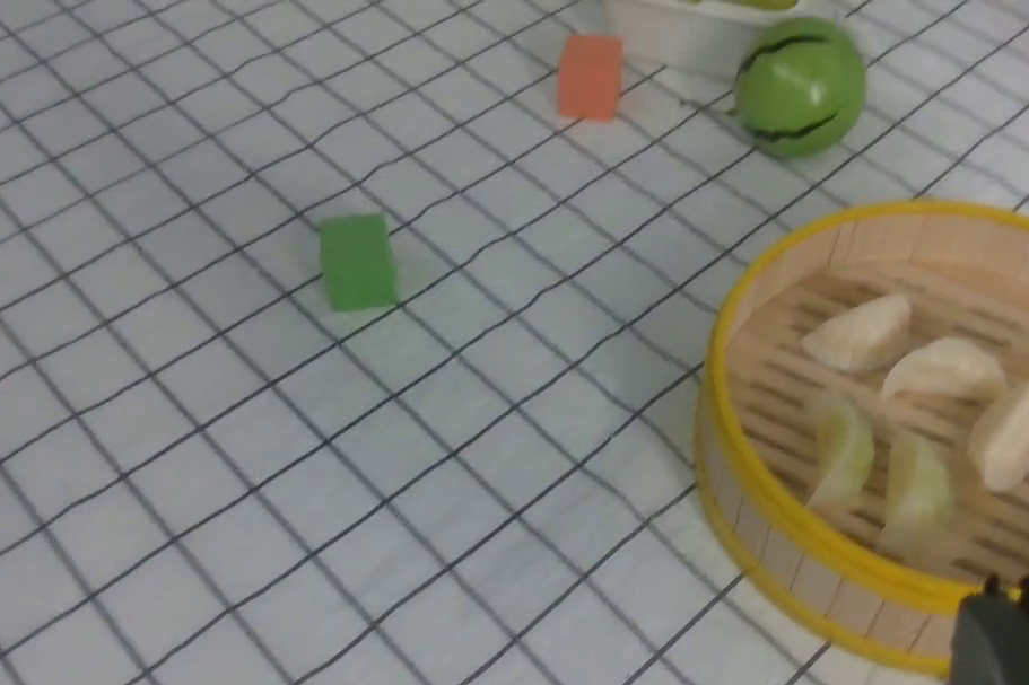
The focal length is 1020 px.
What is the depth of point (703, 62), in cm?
65.2
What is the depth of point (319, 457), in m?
0.505
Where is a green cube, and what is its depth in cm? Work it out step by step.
Location: (357, 263)
Endpoints: (352, 217), (362, 309)
Size in the image = sqrt((362 - 352)^2 + (309 - 217)^2) = 93 px
Physical size ≈ 4.9 cm
Distance = focal length * physical size / size in the image = 1020 * 4.9 / 93 = 53.7 cm
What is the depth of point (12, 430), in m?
0.515
